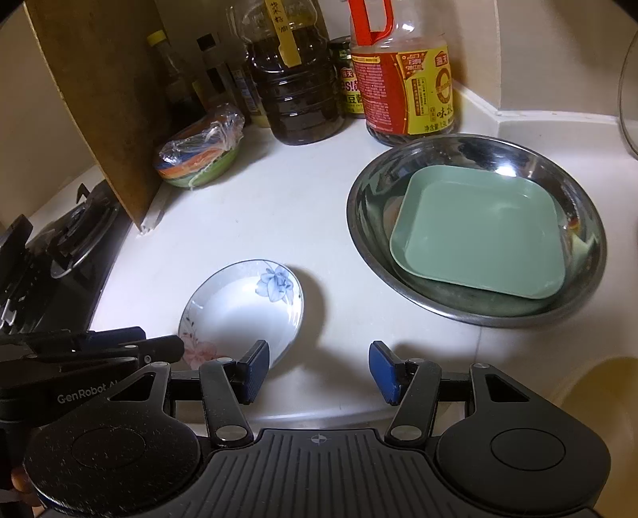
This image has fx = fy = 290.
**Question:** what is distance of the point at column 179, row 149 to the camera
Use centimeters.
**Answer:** 32.2

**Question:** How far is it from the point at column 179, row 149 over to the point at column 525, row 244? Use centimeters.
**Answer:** 38.5

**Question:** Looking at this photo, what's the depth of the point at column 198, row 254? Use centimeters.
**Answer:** 30.4

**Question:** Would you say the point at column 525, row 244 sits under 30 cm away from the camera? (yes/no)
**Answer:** Yes.

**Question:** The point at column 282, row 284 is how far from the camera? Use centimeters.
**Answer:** 22.7

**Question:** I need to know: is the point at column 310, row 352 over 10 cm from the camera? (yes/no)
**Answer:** Yes.

